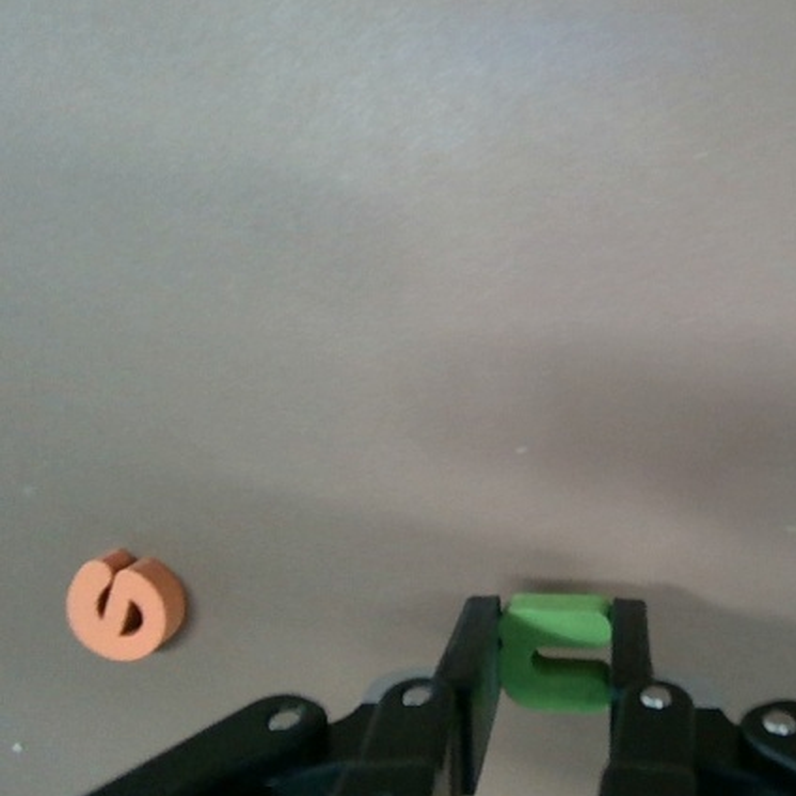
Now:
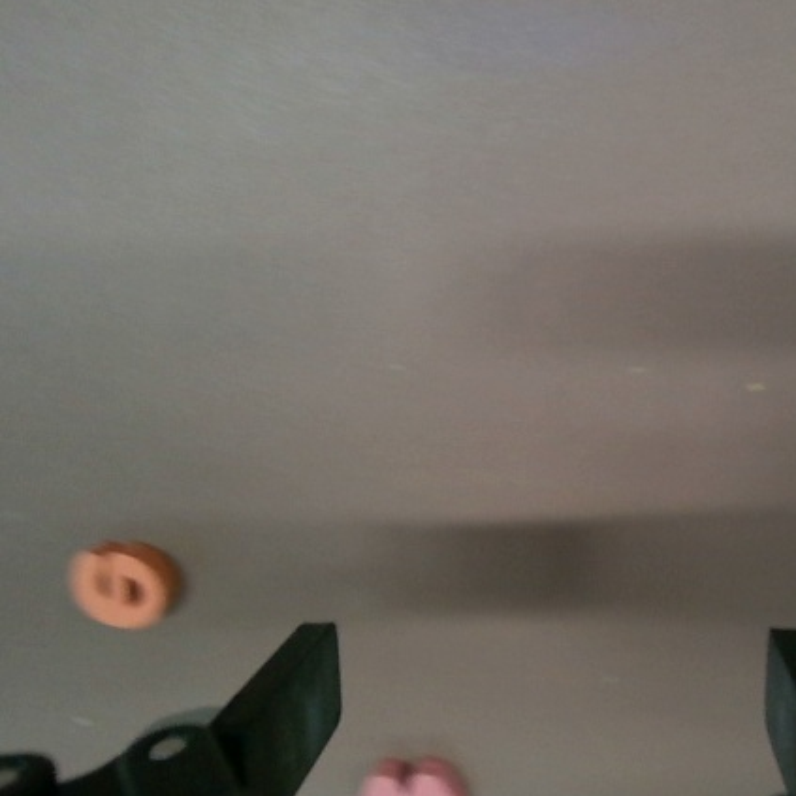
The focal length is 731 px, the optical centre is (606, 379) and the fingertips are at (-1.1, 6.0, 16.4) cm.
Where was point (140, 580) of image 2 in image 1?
[145, 607]
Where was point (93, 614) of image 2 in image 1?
[82, 637]
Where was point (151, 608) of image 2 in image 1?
[145, 641]
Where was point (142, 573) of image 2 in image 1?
[150, 598]
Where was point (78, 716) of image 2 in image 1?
[18, 743]
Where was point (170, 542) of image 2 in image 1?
[184, 569]
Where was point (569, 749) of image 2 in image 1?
out of view
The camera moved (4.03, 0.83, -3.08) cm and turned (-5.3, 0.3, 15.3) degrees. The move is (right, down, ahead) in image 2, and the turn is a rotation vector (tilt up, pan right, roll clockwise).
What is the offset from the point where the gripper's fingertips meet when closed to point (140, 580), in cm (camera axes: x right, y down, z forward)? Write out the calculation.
In image 1: (145, 607)
Lens distortion: small
Without the rotation = (145, 607) rotated by (5.3, -0.3, -15.3) degrees = (220, 646)
Parallax in x = 220 - 140 = 80 px
Pixels from centre = 220 - 606 = -386 px
Depth = (focal length · move right - pixels from centre · move ahead) / parallax = (731 · 4.03 - (-386) · (-3.08)) / 80 = (2945.93 - 1188.88) / 80 = 1757.05 / 80 = 22.0 cm
Right of the camera ≈ -14.2 cm
Down from the camera ≈ 6.1 cm
Offset = (right, down, depth) - fingertips = (-14.2, 6.1, 22.0) - (-1.1, 6.0, 16.4) = (-13.1, 0.1, 5.6) cm
Between the fingers? no
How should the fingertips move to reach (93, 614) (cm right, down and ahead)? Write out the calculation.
In image 1: (82, 637)
Lens distortion: small
Without the rotation = (82, 637) rotated by (5.3, -0.3, -15.3) degrees = (170, 688)
Parallax in x = 170 - 93 = 77 px
Pixels from centre = 170 - 606 = -436 px
Depth = (focal length · move right - pixels from centre · move ahead) / parallax = (731 · 4.03 - (-436) · (-3.08)) / 77 = (2945.93 - 1342.88) / 77 = 1603.05 / 77 = 20.8 cm
Right of the camera ≈ -14.8 cm
Down from the camera ≈ 6.8 cm
Offset = (right, down, depth) - fingertips = (-14.8, 6.8, 20.8) - (-1.1, 6.0, 16.4) = (-13.7, 0.8, 4.4) cm
Between the fingers? no
